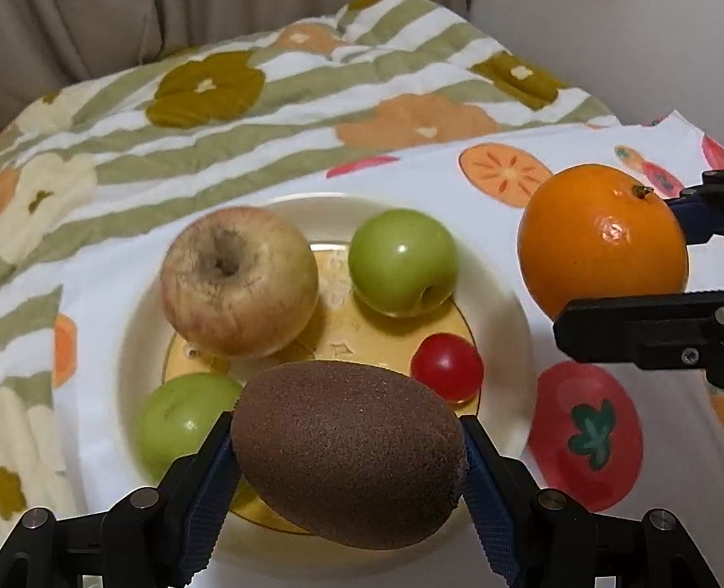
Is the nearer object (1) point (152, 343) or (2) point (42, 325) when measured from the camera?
(1) point (152, 343)

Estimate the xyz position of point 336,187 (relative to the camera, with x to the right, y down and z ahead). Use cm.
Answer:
(-1.8, -7.8, 28.5)

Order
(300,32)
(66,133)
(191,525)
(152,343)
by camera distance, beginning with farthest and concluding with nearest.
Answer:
(300,32), (66,133), (152,343), (191,525)

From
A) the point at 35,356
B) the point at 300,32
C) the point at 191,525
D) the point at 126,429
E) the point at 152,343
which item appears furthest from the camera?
the point at 300,32

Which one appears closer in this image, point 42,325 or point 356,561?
point 356,561

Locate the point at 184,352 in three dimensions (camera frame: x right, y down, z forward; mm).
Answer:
(-93, 30, 193)

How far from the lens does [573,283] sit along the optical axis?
9.8 cm

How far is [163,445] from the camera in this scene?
125 mm

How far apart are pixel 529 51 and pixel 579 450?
125.9cm

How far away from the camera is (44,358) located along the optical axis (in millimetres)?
401

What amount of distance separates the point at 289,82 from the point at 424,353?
26.47 inches

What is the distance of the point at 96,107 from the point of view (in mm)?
729

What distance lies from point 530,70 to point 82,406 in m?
0.975

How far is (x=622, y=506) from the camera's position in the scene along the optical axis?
150 millimetres

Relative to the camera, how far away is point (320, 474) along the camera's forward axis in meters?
0.082

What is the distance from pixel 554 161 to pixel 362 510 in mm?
329

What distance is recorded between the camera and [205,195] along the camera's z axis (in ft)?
1.850

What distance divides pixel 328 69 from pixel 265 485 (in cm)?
76.5

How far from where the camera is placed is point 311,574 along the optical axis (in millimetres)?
113

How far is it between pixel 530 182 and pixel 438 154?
0.254ft

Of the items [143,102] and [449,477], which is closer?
[449,477]

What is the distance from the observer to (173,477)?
7.8cm

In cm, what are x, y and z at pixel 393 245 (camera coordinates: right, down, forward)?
(1.4, -2.1, 17.7)
